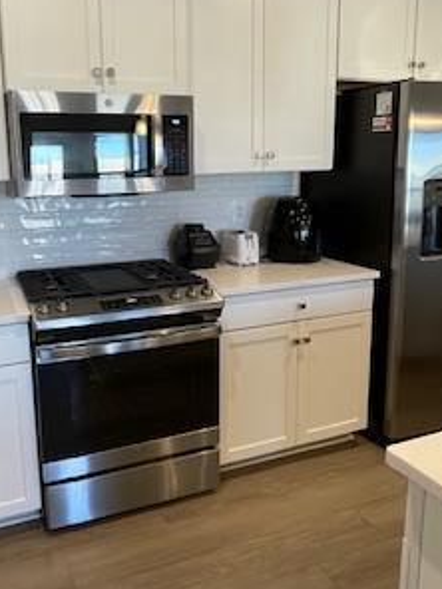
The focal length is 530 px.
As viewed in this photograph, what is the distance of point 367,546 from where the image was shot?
87.4 inches

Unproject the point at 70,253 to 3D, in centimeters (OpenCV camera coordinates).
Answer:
(-76, -21, 258)

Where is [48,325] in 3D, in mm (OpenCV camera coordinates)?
(-637, 107, 1889)

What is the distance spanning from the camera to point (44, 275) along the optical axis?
7.76 feet

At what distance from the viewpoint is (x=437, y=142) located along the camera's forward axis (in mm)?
2554

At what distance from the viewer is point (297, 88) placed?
104 inches

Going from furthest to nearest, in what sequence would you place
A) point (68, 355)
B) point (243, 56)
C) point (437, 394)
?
point (437, 394) > point (243, 56) > point (68, 355)

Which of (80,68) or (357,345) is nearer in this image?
(80,68)

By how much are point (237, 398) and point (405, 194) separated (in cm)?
121

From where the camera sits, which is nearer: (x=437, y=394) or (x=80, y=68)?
(x=80, y=68)

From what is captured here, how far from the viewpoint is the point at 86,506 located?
2163 mm

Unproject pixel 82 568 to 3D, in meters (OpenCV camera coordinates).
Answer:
(-0.53, 1.01, 2.00)

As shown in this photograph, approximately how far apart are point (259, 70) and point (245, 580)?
215 centimetres

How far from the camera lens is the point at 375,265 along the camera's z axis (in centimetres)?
274

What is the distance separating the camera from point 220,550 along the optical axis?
7.01 ft

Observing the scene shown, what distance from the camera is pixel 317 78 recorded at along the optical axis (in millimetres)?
2671

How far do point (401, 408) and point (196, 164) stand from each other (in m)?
1.57

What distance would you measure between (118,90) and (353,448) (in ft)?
6.89

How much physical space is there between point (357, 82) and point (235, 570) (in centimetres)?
240

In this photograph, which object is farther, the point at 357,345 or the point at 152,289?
the point at 357,345

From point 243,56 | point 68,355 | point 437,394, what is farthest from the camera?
point 437,394

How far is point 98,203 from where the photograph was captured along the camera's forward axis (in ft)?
8.46

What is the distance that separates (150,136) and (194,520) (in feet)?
5.32
